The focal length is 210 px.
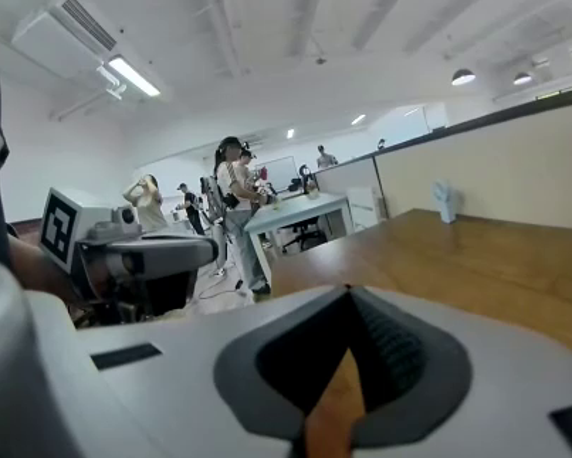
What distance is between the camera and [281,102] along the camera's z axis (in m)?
3.827

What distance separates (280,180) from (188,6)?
3947mm

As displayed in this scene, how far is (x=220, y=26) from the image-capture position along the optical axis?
2.206 meters

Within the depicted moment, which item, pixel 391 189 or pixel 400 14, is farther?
pixel 400 14

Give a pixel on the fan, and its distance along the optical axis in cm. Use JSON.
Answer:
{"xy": [443, 199], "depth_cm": 48.7}

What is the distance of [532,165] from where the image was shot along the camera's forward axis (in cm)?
23.6

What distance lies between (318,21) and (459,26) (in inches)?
116.78

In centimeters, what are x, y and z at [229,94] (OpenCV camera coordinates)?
(-125.7, -253.8, 377.6)

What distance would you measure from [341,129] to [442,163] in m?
4.916

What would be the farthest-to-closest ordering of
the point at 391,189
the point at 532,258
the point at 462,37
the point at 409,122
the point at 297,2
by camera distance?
the point at 409,122, the point at 462,37, the point at 297,2, the point at 391,189, the point at 532,258

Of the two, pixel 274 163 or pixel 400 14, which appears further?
pixel 274 163

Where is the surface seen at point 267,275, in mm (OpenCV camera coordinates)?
(-140, 345, 1656)

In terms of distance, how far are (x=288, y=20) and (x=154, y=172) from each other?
4.091 metres

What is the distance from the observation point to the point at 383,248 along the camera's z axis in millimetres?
541

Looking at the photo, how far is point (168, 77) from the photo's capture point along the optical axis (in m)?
3.273

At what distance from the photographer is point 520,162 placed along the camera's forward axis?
0.867 ft

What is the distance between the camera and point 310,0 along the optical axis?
2.008 meters

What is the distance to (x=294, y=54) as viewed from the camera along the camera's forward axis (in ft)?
11.077
